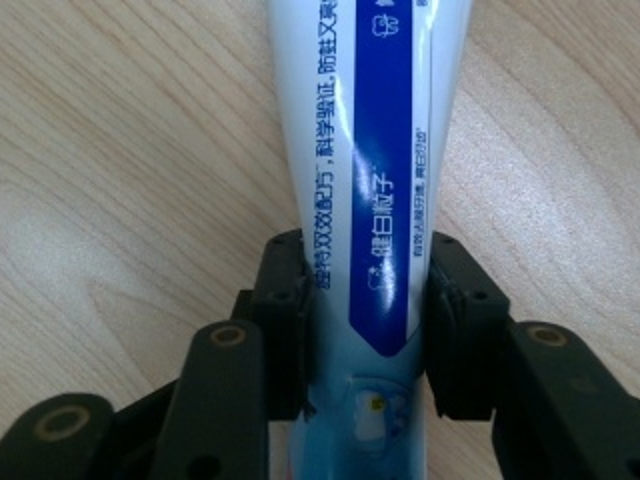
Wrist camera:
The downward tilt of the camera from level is 84 deg.
